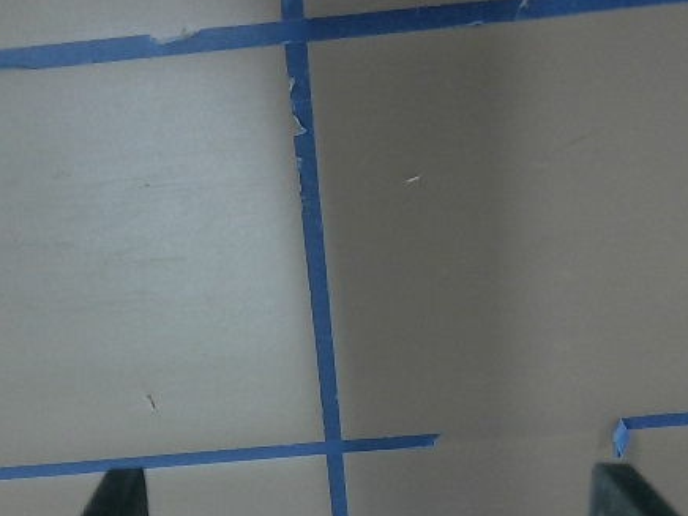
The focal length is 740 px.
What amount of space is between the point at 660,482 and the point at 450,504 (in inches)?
5.13

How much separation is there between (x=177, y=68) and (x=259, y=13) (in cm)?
4.4

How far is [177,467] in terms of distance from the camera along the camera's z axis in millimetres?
437

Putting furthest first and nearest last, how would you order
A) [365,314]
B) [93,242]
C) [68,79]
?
[365,314], [93,242], [68,79]

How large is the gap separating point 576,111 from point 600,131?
0.016 meters

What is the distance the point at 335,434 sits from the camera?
43.1 cm

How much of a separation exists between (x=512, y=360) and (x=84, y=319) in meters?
0.235

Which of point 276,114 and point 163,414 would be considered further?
point 163,414

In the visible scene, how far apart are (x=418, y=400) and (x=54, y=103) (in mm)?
247

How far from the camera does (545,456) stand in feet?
1.462

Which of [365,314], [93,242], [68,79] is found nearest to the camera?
[68,79]

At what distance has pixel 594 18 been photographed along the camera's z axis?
333 mm

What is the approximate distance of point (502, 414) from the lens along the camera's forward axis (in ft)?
1.409

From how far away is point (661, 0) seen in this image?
331mm

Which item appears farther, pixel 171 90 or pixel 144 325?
pixel 144 325

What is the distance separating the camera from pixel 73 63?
32.9cm

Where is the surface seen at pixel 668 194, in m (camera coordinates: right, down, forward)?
(0.159, -0.031, 0.372)

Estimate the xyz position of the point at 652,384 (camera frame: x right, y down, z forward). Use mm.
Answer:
(176, 72, 425)

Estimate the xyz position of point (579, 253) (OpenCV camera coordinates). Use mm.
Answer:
(121, -2, 385)

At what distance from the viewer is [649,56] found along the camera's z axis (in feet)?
1.121

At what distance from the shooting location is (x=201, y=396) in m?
0.413

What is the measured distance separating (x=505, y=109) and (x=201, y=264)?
0.166 meters
